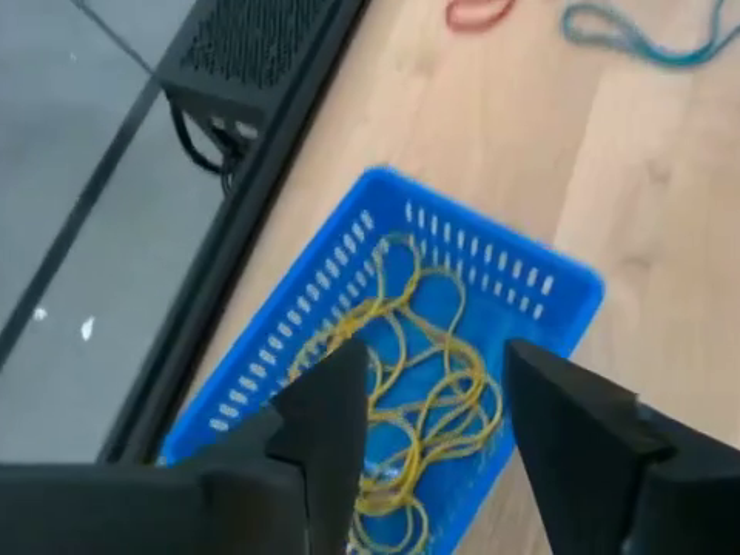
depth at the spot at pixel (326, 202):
29.1 centimetres
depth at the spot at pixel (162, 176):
147.3 centimetres
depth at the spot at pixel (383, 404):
23.6 centimetres
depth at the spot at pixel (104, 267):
140.5 centimetres
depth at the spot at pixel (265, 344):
21.8 centimetres
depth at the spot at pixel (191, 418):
20.1 centimetres
